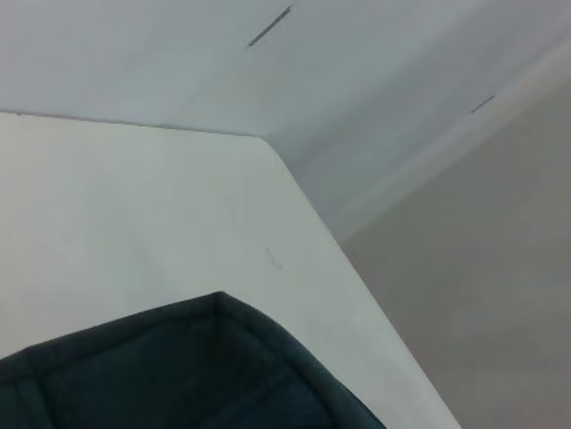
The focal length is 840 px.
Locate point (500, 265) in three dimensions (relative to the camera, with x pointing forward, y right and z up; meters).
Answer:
(1.584, 0.396, -0.096)

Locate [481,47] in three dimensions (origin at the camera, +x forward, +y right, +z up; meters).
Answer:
(1.025, 0.230, 0.196)

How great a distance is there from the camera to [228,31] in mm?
623

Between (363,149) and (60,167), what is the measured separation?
2.084ft

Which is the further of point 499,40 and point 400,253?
point 400,253

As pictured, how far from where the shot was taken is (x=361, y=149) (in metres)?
1.139

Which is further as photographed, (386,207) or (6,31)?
(386,207)

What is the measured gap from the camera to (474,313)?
160.8 centimetres

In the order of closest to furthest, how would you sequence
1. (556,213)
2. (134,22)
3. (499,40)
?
(134,22) → (499,40) → (556,213)

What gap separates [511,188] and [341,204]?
366 mm

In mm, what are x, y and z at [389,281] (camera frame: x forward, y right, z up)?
(1650, 202, -130)

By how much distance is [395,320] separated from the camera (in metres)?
1.657

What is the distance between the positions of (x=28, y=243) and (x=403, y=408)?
41.3cm

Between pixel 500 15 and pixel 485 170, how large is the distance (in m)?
0.647

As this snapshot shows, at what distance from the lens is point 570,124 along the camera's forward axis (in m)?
1.517

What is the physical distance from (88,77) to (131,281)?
0.462ft

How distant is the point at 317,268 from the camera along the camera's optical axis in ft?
2.613

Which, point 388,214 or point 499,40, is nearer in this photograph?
point 499,40

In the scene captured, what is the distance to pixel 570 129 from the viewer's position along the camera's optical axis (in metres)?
1.519

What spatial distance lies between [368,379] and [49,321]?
36.0 cm

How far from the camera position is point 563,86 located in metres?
1.509

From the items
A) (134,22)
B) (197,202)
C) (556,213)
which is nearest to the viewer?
(134,22)

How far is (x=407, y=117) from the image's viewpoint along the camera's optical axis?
1117 millimetres
